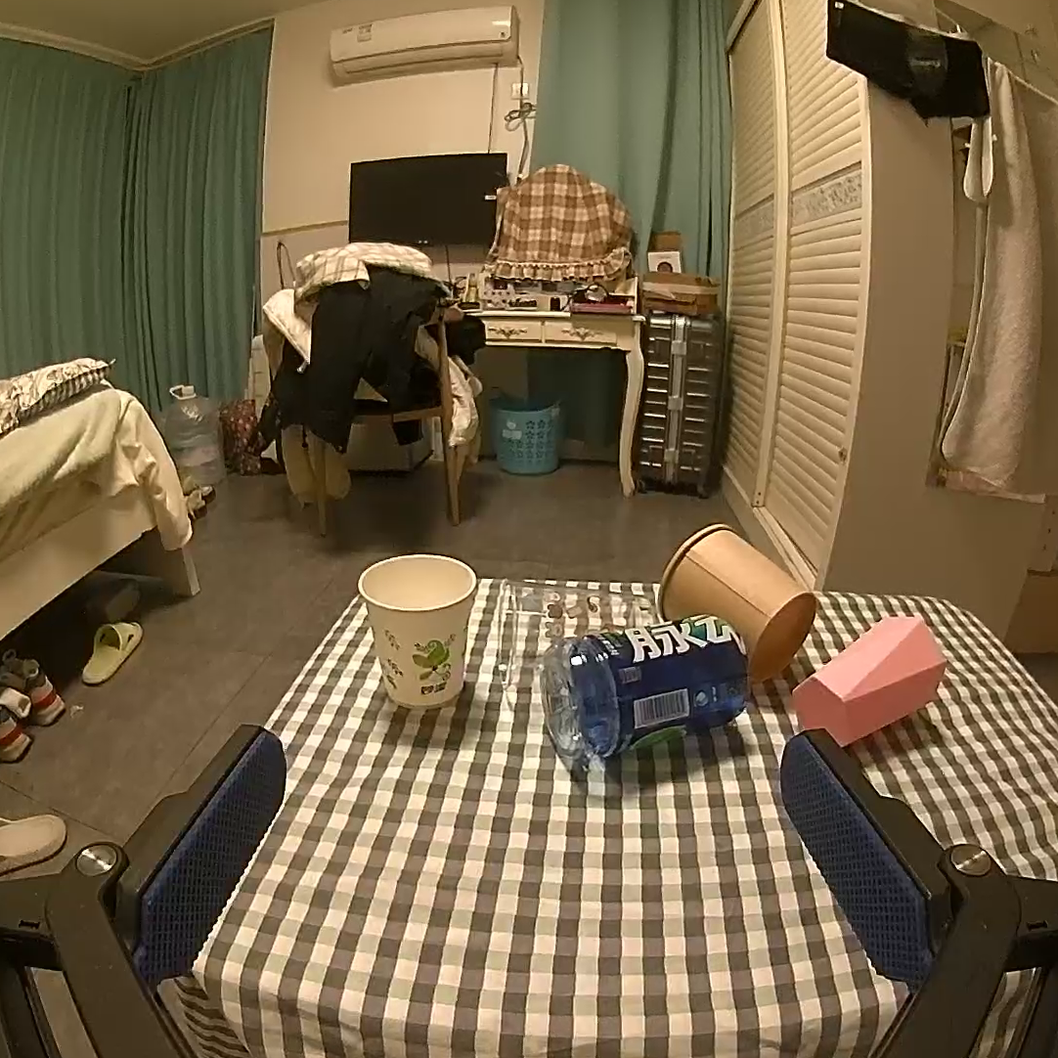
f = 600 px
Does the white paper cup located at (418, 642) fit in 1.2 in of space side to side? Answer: nope
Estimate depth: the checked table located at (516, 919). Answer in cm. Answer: 23.2 cm
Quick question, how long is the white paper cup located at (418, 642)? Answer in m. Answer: 0.100 m
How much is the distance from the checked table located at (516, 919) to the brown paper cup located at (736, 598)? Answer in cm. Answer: 25.3 cm
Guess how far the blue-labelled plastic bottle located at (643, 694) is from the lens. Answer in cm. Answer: 30.6 cm
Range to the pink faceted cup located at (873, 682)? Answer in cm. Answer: 31.0 cm
